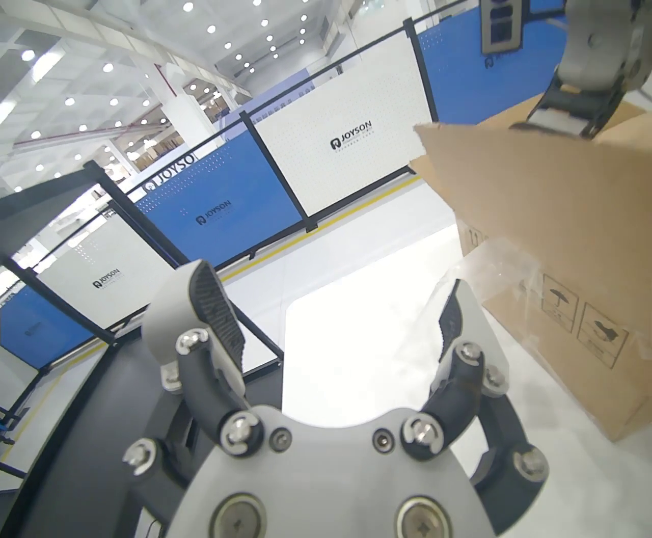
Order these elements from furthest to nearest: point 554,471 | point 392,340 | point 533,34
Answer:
1. point 533,34
2. point 392,340
3. point 554,471

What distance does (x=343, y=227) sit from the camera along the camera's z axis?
217.5 cm

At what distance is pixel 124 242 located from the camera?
2.296 m

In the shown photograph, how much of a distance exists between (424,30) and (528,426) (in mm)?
2555

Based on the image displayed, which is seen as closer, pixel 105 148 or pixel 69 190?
pixel 69 190

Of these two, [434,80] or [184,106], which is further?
[184,106]

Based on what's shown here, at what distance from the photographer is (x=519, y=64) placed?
74.39 inches

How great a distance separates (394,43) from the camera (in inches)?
70.01

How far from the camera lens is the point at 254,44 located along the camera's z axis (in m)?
5.119

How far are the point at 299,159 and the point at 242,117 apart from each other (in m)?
0.554

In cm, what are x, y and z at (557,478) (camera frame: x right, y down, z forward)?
(20.7, 19.3, 19.4)

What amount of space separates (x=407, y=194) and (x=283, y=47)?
18.581ft

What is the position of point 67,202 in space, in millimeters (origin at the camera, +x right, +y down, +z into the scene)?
(-540, -134, 459)

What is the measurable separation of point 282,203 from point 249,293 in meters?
0.909

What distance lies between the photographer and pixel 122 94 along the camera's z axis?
4472mm

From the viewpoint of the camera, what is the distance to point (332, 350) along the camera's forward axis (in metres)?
0.431

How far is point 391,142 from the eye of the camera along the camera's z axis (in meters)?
2.171

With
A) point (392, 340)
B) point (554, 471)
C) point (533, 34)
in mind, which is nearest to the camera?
point (554, 471)

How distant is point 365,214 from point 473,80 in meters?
1.443

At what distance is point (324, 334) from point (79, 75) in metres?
6.298

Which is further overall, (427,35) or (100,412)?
(427,35)

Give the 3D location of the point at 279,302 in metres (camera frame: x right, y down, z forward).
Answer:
(-0.382, 0.248, 1.776)

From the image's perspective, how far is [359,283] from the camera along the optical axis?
53.2 cm
